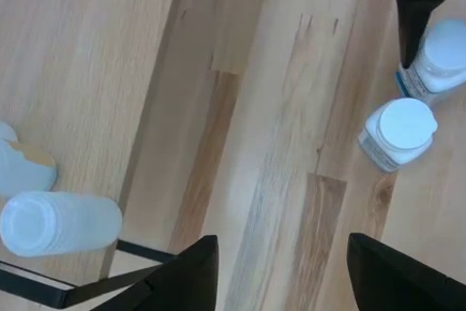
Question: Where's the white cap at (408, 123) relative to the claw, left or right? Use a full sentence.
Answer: The white cap at (408, 123) lies to the gripper's right.

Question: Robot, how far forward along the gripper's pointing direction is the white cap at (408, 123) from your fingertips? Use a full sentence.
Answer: Only counting the approach direction, the white cap at (408, 123) is forward of the fingertip plane by 6.5 inches.

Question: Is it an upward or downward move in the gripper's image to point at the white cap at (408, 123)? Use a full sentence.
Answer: Seen from the hand camera, aiming at the white cap at (408, 123) calls for a shift up.

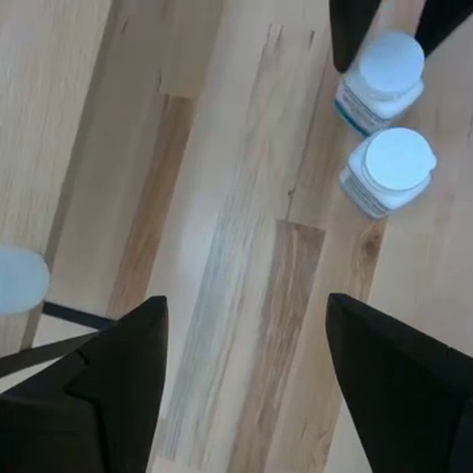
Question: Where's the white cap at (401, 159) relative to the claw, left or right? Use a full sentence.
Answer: The white cap at (401, 159) lies to the gripper's right.

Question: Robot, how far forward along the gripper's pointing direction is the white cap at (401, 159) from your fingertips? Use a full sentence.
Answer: Only counting the approach direction, the white cap at (401, 159) is forward of the fingertip plane by 6.5 inches.

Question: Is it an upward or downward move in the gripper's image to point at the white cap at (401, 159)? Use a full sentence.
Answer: Seen from the hand camera, aiming at the white cap at (401, 159) calls for a shift up.

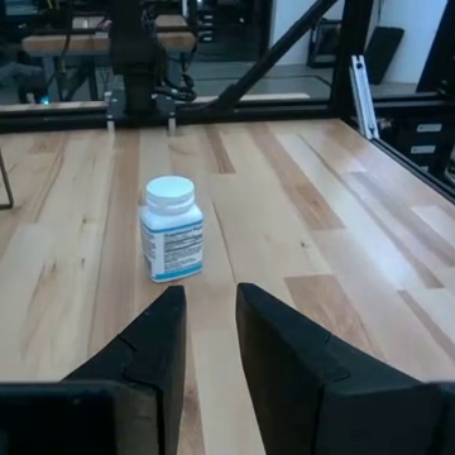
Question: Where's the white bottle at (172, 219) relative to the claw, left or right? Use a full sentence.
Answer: The white bottle at (172, 219) lies to the gripper's left.

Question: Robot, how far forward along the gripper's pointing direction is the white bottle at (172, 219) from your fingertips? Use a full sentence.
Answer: Only counting the approach direction, the white bottle at (172, 219) is forward of the fingertip plane by 8.6 inches.

